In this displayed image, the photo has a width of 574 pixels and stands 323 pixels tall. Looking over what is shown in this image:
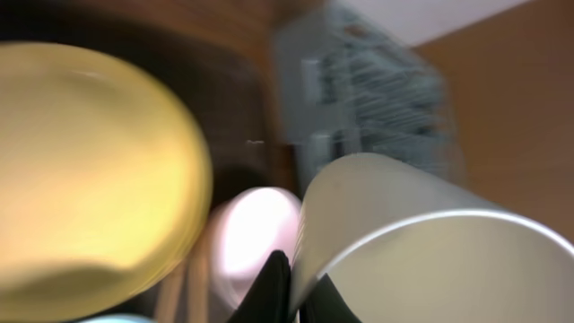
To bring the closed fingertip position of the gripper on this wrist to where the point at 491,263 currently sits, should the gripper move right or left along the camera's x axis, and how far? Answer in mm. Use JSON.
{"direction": "right", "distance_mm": 72}

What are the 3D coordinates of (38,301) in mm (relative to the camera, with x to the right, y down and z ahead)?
(-159, 88, 182)

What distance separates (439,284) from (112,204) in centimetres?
22.8

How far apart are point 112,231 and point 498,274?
24.3 cm

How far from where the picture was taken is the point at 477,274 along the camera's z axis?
0.105 metres

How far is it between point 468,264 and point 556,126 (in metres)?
0.801

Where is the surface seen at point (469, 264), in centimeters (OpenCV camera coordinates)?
(6.7, 3.8, 10.7)

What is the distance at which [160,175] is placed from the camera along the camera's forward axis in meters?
0.256

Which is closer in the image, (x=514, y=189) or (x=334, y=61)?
(x=334, y=61)

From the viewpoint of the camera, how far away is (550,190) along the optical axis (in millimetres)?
686

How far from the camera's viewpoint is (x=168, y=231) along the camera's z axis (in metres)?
0.248

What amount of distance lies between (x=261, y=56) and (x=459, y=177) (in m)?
0.685

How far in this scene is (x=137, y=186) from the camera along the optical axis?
24.2 cm

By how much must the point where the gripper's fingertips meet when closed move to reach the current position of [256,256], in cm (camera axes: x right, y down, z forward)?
(-3.5, 7.1, 23.1)

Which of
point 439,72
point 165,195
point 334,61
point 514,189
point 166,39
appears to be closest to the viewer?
point 165,195

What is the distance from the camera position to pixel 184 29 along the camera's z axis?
30.3 centimetres

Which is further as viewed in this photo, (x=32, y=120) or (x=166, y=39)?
(x=166, y=39)

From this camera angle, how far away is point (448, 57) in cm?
80.6

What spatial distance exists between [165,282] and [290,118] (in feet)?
0.753

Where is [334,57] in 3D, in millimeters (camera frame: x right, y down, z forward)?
(53, -122, 339)

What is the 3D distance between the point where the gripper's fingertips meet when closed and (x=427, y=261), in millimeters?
65

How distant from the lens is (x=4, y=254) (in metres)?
0.178

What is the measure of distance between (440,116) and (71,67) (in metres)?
0.783

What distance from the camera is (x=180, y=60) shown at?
293mm

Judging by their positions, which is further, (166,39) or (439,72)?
(439,72)

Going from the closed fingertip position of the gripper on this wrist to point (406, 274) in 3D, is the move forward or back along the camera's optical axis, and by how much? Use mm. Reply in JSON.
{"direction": "forward", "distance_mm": 31}

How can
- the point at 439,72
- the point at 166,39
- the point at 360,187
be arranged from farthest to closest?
the point at 439,72 → the point at 166,39 → the point at 360,187
